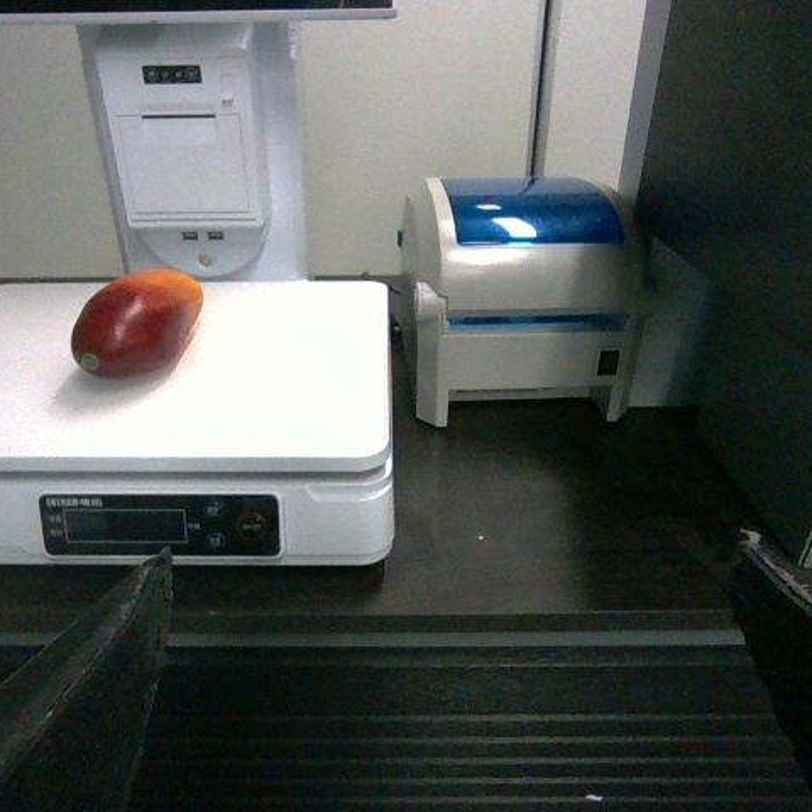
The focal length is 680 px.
**Sideways, where's the mango compared to the fingertips?**
16.1 centimeters to the left.

**How distant is the scale located at (16, 481) from the gripper fingertips?**
33.7 centimeters.

**Report the distance the mango lies ahead of the fingertips along the gripper's heading.**
30.6 centimeters.

